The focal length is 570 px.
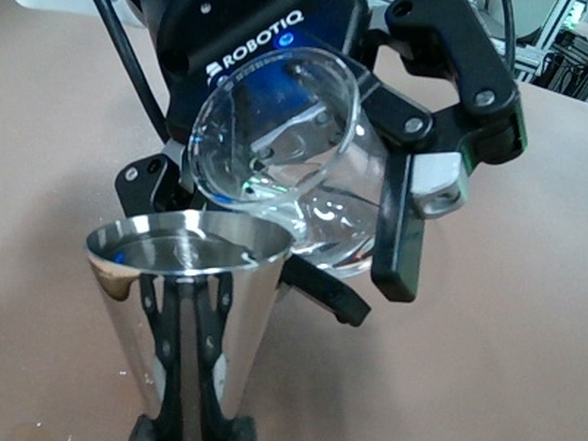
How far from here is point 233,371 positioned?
4.92 inches

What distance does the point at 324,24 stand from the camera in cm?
20.5

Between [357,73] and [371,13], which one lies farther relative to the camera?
[371,13]

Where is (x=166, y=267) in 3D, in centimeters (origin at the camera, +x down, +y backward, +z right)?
(1.1, -13.6, -3.1)

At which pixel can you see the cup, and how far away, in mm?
(188, 302), 111 mm

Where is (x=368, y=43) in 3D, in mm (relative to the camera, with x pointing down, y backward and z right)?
(-69, -228, 29)

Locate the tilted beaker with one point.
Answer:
[276, 148]

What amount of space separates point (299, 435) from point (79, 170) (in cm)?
23.0

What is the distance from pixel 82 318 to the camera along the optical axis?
259mm

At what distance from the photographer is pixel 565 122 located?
1.004 meters

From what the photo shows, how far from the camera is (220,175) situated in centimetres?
18.9

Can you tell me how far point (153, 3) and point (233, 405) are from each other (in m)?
0.149

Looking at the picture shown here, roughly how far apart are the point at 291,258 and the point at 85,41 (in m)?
0.504

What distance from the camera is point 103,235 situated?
13.2 cm

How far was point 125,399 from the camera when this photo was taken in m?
0.229

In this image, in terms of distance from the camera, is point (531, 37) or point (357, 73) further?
point (531, 37)

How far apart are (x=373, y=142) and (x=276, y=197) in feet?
0.118

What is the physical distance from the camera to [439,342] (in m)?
0.340
